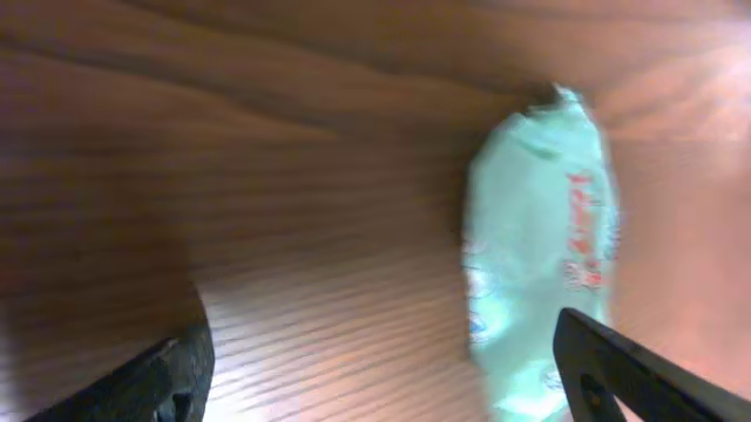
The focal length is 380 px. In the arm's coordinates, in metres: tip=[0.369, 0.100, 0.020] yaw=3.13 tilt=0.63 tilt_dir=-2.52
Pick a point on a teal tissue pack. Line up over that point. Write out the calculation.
Teal tissue pack: pixel (541, 212)
Going straight down, the gripper lands at: (325, 314)
Offset right in the image: about 0.080 m
Offset up in the image: about 0.030 m
Image right, in the arm's axes = (cos(yaw), sin(yaw)) = (cos(3.13), sin(3.13)) = (-1.000, 0.012)
Image up, in the arm's axes = (-sin(yaw), cos(yaw)) = (-0.012, -1.000)
Move = offset right * image right + offset up * image up = 0.080 * (-1.000, 0.012) + 0.030 * (-0.012, -1.000) = (-0.080, -0.029) m
Goal = tip + move = (0.369, 0.100) + (-0.080, -0.029) = (0.289, 0.071) m
Length of the move = sqrt((-0.080)^2 + (-0.029)^2) = 0.085 m
Already lined up (within 0.02 m)? 0.085 >= 0.02, so no
